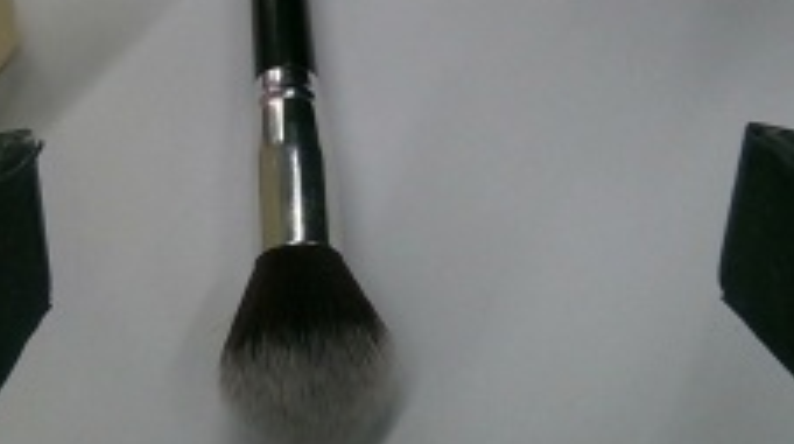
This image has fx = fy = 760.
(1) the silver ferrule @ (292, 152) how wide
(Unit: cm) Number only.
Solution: 1.5
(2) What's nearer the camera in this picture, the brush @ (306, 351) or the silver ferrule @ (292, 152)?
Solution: brush
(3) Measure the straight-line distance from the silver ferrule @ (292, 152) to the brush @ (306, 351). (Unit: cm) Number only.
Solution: 5.2
